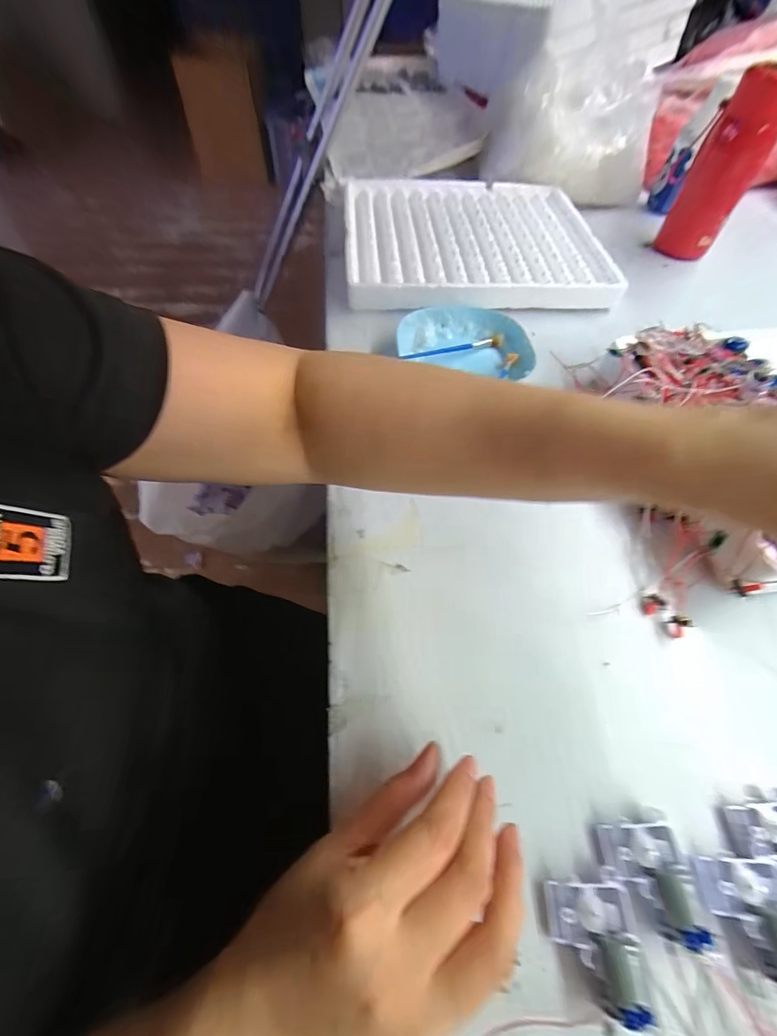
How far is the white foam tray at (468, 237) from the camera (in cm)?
53.5
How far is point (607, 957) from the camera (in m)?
0.179
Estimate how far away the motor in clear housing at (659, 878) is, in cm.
20.0
